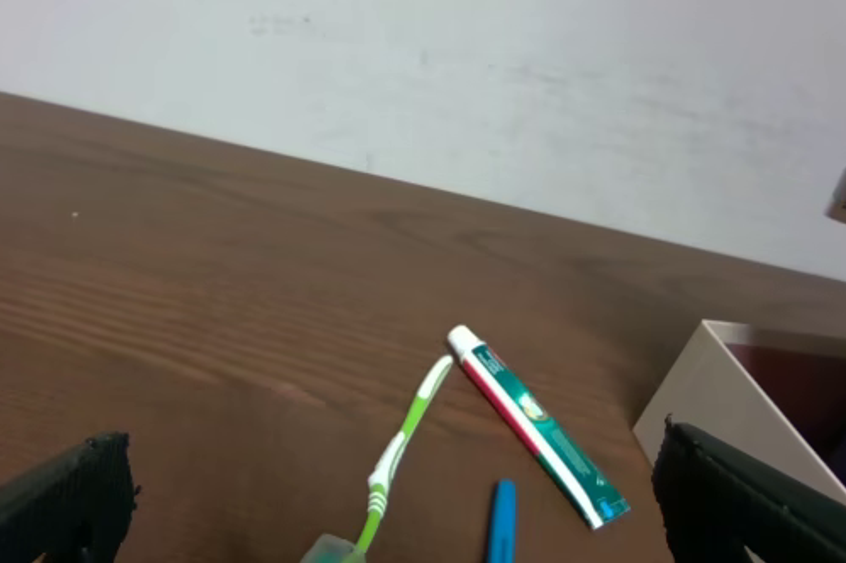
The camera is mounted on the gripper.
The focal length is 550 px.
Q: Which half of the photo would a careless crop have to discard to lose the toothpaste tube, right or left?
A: Right.
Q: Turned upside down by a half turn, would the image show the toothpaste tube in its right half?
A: No.
